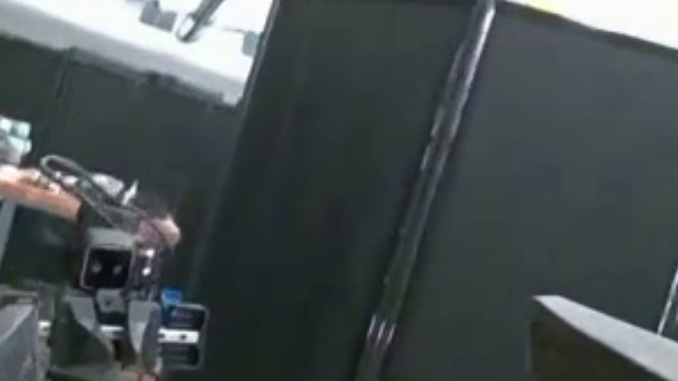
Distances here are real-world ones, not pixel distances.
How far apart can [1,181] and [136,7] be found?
91.98 inches

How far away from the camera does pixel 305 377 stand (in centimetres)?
158.4

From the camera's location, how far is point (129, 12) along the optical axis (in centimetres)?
468.1

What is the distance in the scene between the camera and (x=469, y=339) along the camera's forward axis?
153.9 cm

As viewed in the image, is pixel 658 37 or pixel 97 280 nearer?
pixel 97 280

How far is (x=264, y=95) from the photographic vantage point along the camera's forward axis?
1774mm

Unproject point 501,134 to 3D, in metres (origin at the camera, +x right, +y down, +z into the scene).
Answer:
(0.312, -0.111, 1.541)

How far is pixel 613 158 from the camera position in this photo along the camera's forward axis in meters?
1.552

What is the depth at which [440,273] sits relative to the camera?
5.040ft

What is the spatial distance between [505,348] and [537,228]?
0.247m

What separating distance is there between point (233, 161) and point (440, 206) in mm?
529

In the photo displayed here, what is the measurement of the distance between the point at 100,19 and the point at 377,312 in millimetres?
3771

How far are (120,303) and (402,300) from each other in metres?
0.980

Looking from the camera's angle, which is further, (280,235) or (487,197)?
(280,235)

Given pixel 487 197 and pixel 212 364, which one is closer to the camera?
pixel 487 197

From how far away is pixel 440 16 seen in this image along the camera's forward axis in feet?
5.217

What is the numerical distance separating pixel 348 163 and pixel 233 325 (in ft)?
1.513

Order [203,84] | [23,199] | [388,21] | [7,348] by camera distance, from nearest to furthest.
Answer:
[7,348] → [388,21] → [23,199] → [203,84]

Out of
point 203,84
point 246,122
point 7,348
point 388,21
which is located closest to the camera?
point 7,348

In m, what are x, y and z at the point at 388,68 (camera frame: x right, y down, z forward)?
(0.099, -0.261, 1.627)

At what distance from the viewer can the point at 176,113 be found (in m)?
4.788

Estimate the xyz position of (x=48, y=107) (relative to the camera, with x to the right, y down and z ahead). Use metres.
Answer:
(-1.921, -0.558, 4.618)

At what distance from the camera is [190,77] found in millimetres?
4790
